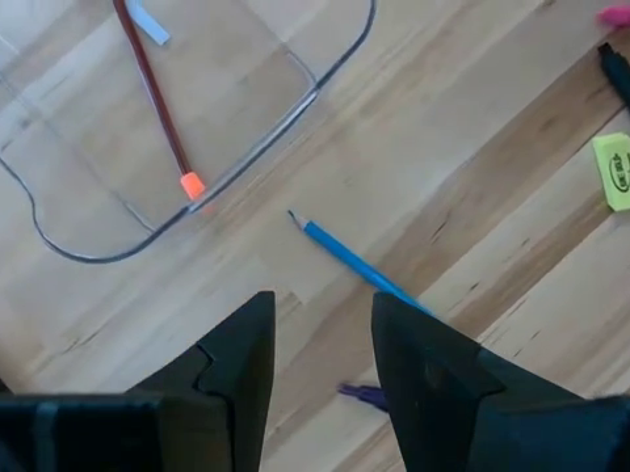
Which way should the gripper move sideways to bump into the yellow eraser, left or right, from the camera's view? right
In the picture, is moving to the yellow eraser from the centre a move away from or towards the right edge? towards
